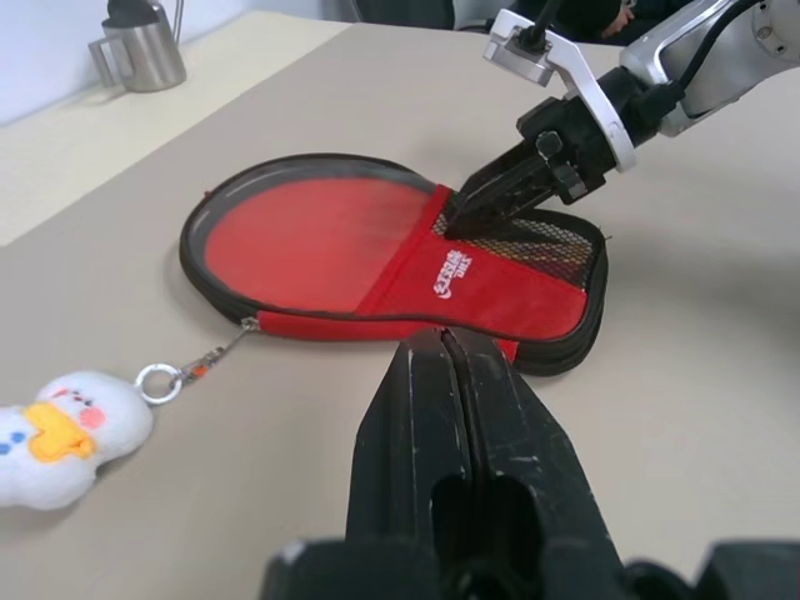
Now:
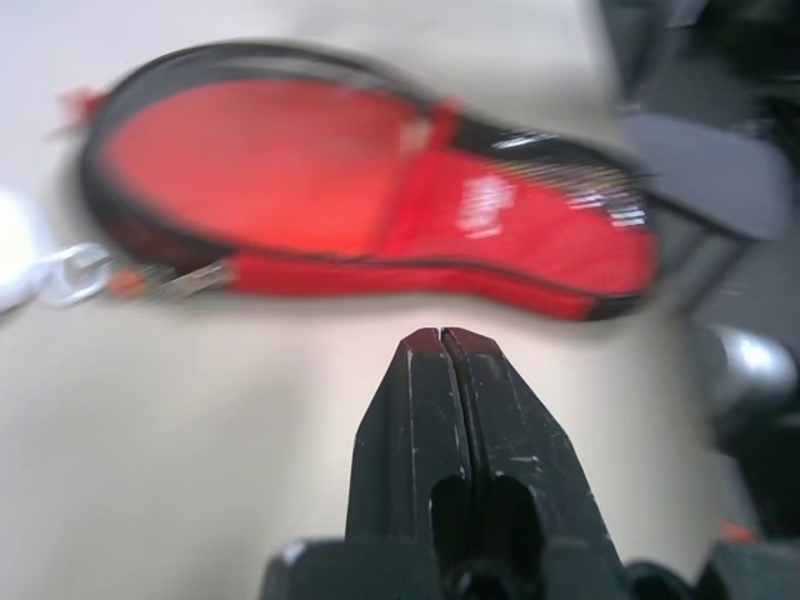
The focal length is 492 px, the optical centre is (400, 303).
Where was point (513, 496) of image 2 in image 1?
on the gripper
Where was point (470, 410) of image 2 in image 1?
on the gripper
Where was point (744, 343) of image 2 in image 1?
out of view
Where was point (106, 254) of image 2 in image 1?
hidden
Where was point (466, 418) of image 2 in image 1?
on the gripper
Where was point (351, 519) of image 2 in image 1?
on the gripper
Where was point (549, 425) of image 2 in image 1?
on the gripper
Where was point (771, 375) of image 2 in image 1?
out of view
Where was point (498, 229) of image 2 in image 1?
moved
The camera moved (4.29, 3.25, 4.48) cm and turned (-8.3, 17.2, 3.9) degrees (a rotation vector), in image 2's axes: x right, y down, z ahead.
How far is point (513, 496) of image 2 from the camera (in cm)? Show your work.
Match in image 1: it moves with the camera, so can't triangulate
Depth ≈ 6.0 cm
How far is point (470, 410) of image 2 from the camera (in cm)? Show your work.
Match in image 1: it moves with the camera, so can't triangulate
Depth ≈ 6.8 cm
